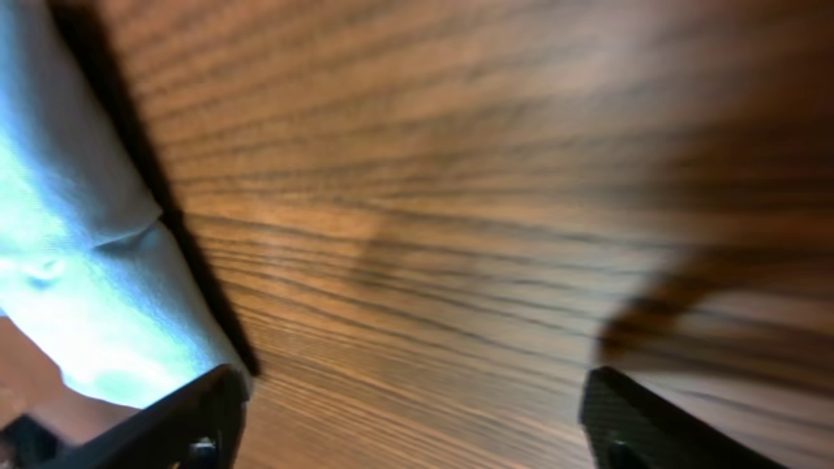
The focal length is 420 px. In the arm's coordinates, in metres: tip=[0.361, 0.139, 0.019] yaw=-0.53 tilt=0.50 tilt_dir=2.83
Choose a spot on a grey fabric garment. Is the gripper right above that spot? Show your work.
Grey fabric garment: pixel (102, 300)
Spot straight below the gripper: (461, 313)
Error right in the picture ≈ -0.131 m
Error up in the picture ≈ -0.024 m (measured parallel to the ground, though from here the point appears above the landing spot)
Picture right, in the arm's axes = (cos(yaw), sin(yaw)) = (cos(-0.53), sin(-0.53)) = (0.863, -0.506)
Picture up, in the arm's axes = (-sin(yaw), cos(yaw)) = (0.506, 0.863)
Move = error right * picture right + error up * picture up = -0.131 * (0.863, -0.506) + (-0.024) * (0.506, 0.863) = (-0.125, 0.046) m
New position = tip + move = (0.361, 0.139) + (-0.125, 0.046) = (0.236, 0.185) m
Length of the move = sqrt((-0.125)^2 + 0.046^2) = 0.133 m
Lined up (within 0.02 m)? 0.133 >= 0.02, so no
